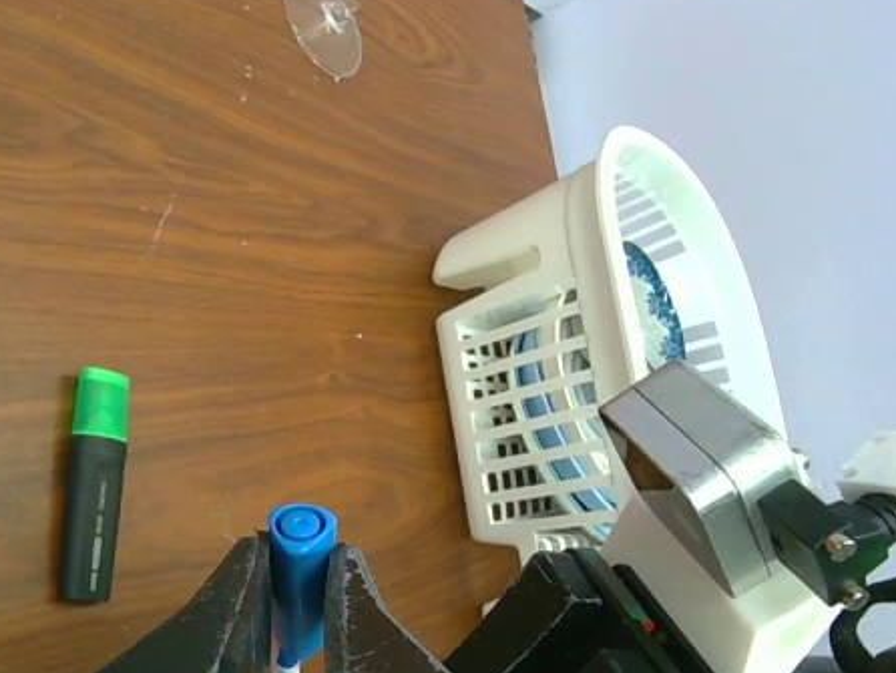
If something struck the blue cap near column 304, row 531 on its right as seen in the photo, would the blue cap near column 304, row 531 move toward the middle or the edge of the frame?
Answer:
The edge.
If the robot kept only the left half of the image, would the blue cap near column 304, row 531 still be visible?
Answer:
Yes.
